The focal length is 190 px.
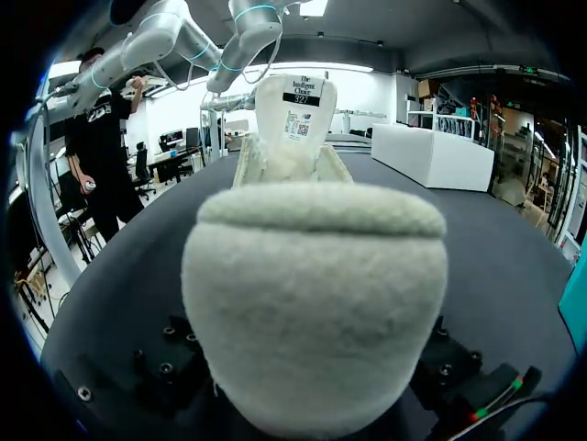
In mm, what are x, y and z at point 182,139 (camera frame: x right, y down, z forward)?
(-3198, -2223, 3804)

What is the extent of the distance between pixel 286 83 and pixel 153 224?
1.036 ft

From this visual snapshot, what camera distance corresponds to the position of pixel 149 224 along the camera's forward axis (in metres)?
0.265

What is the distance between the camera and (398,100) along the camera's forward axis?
11.899 feet

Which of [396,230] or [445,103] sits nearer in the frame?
[396,230]

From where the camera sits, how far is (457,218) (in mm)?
270

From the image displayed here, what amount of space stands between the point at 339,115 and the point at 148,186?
4520 mm

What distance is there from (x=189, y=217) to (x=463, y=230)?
0.455 metres

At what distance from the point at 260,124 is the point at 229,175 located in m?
0.419

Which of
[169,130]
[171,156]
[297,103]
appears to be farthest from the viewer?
[169,130]

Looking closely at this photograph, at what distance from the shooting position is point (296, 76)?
11.6 centimetres

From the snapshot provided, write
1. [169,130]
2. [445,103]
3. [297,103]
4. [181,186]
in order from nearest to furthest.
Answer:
[297,103] < [181,186] < [445,103] < [169,130]

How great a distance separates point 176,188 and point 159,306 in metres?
0.422

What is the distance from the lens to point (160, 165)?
4.519 ft

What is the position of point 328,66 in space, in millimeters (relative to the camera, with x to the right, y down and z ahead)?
(501, -3680, 3306)

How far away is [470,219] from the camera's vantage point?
266 millimetres

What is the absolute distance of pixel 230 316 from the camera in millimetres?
41

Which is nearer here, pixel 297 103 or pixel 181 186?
pixel 297 103

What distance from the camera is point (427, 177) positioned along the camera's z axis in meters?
0.391

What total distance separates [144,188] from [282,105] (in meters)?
4.690

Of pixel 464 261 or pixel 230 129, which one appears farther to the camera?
pixel 230 129

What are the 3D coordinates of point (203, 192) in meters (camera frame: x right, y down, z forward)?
(-0.239, -0.077, 0.392)

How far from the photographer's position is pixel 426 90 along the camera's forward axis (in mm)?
3013
